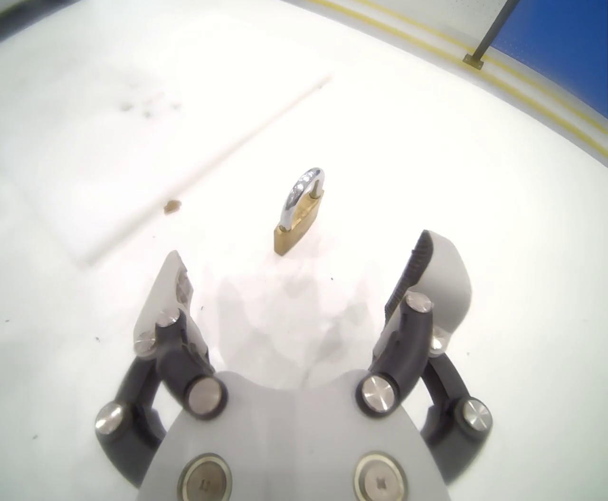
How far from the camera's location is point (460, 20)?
4.361 ft

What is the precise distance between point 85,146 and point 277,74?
20.5cm

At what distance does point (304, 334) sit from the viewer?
5.88 inches

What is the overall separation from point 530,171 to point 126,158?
397 mm

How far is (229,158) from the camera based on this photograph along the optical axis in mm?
199

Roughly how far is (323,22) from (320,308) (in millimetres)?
388

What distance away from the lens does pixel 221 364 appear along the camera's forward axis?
138 millimetres

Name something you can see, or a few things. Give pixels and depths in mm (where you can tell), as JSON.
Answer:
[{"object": "lock", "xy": [299, 222]}, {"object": "white tabletop", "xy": [426, 142], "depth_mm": 229}]

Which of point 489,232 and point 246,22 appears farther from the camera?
point 246,22

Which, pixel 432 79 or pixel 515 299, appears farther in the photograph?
pixel 432 79

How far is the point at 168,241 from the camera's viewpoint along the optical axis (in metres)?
0.165

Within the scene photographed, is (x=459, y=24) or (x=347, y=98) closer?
(x=347, y=98)

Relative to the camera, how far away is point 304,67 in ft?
0.859

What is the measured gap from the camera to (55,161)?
0.183 meters

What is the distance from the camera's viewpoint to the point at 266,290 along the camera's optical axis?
15.8cm

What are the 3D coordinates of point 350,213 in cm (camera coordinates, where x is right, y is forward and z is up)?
(4.1, 18.8, 2.2)

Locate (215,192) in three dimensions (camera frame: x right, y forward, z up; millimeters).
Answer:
(-69, 184, 38)

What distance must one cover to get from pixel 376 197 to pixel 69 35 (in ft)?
1.471
